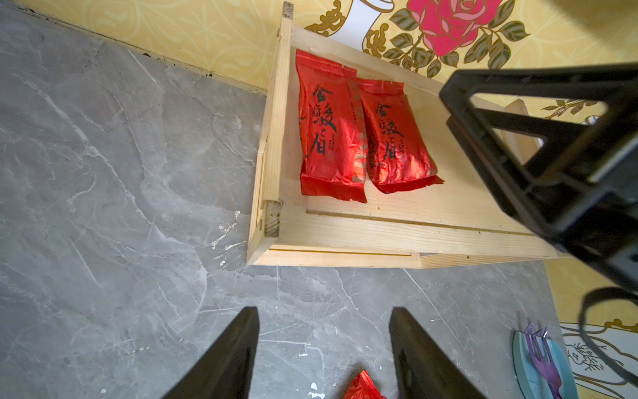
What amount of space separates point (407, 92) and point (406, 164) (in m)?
0.106

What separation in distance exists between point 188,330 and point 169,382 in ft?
0.165

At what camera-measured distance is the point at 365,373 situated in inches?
12.56

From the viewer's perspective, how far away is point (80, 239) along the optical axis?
0.267 metres

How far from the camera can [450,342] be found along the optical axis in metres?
0.399

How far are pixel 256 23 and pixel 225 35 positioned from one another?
0.059 m

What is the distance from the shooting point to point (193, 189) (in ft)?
1.079

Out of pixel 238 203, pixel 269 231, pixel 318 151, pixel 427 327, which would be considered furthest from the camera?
pixel 427 327

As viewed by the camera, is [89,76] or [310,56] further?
[89,76]

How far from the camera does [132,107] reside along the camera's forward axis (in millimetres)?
334

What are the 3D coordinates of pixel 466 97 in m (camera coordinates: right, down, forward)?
(0.076, -0.047, 0.117)

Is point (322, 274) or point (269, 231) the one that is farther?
point (322, 274)

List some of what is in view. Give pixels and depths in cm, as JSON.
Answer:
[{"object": "grey worktop", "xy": [104, 173], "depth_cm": 29.6}, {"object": "shelf", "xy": [345, 234], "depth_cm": 15.3}]

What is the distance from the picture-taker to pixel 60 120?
0.974ft

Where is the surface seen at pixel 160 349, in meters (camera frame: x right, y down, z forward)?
(-0.189, 0.172, 0.261)

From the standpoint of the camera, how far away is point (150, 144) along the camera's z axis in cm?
32.7

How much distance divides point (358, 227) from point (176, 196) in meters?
0.282

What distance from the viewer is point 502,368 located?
1.377ft
